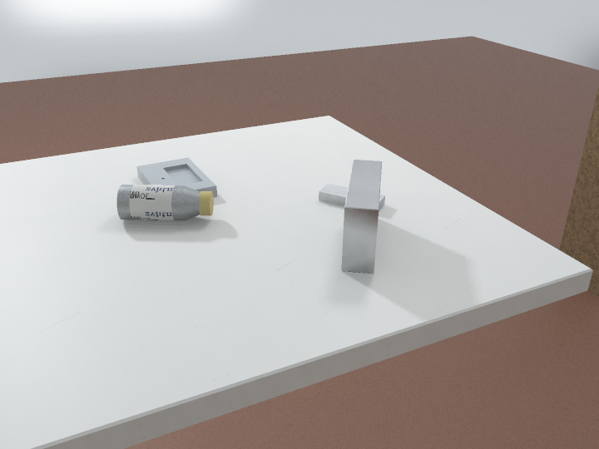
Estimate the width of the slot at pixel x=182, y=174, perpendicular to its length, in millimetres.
34
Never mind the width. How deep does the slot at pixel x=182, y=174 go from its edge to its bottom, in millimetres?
6
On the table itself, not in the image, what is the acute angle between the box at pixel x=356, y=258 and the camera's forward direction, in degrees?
8
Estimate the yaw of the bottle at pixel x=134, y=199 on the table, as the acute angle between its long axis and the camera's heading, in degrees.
89
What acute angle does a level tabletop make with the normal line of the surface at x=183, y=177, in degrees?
90
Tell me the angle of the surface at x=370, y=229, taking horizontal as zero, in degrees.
90
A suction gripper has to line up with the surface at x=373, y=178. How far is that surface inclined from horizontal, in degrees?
0
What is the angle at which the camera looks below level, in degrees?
28
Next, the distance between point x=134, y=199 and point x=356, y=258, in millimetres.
276
